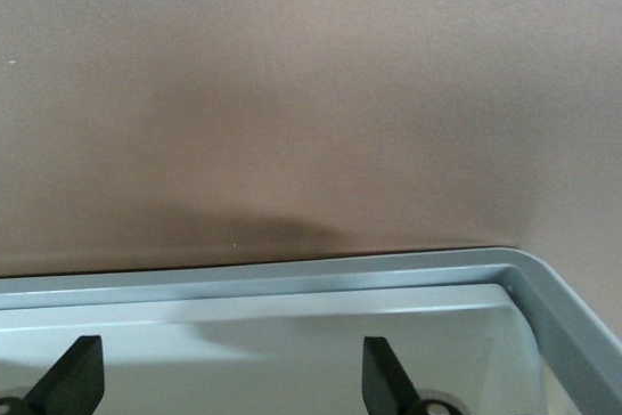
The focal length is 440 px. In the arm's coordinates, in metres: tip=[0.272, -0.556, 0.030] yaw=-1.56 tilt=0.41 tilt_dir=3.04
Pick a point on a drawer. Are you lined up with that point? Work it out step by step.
Drawer: at (235, 287)
Spot straight below the gripper: (236, 333)
Gap right in the picture ≈ -0.001 m
Gap up in the picture ≈ 0.015 m
Picture right, in the arm's axes = (cos(yaw), sin(yaw)) = (cos(-1.56), sin(-1.56)) = (0.011, -1.000)
Picture up, in the arm's axes = (-sin(yaw), cos(yaw)) = (1.000, 0.011)
Move = gap right * picture right + gap up * picture up = -0.001 * (0.011, -1.000) + 0.015 * (1.000, 0.011) = (0.015, 0.001) m
Goal = tip + move = (0.272, -0.556) + (0.015, 0.001) = (0.287, -0.555) m
Distance to move = sqrt(0.015^2 + 0.001^2) = 0.015 m
Lined up (within 0.02 m)? 0.015 < 0.02, so yes
